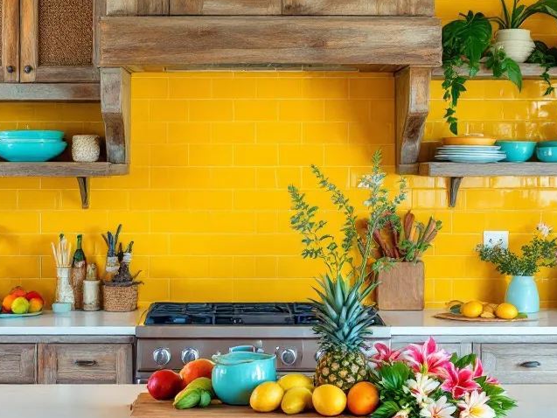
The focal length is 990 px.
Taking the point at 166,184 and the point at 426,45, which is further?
the point at 166,184

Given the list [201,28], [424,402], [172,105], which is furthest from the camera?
[172,105]

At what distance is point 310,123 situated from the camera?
4.87 meters

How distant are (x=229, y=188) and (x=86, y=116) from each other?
0.78 meters

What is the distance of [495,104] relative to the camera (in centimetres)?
492

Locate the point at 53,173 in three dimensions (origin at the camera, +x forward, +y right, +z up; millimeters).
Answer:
(4416, -1008, 159)

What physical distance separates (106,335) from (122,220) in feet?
2.82

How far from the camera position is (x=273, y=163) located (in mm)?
4863

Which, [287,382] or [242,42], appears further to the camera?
[242,42]

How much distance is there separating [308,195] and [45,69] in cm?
140

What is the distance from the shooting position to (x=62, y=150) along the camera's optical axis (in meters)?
4.58

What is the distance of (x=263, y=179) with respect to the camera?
16.0ft

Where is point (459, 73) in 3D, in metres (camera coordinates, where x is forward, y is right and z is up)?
(4.59, 0.83, 0.62)

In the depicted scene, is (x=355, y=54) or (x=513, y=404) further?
(x=355, y=54)

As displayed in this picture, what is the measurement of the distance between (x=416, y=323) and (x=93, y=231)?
1.64 metres

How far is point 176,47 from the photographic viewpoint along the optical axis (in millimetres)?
4016

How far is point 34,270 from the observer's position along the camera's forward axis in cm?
481

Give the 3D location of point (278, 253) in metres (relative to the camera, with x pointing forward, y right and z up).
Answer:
(4.87, 0.00, -0.22)

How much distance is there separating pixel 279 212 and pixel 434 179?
78 centimetres

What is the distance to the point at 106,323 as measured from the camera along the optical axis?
421cm

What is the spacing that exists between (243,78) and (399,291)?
4.17 feet

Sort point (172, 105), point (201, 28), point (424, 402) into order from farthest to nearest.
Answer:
point (172, 105), point (201, 28), point (424, 402)

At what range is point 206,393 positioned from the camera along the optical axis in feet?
8.12
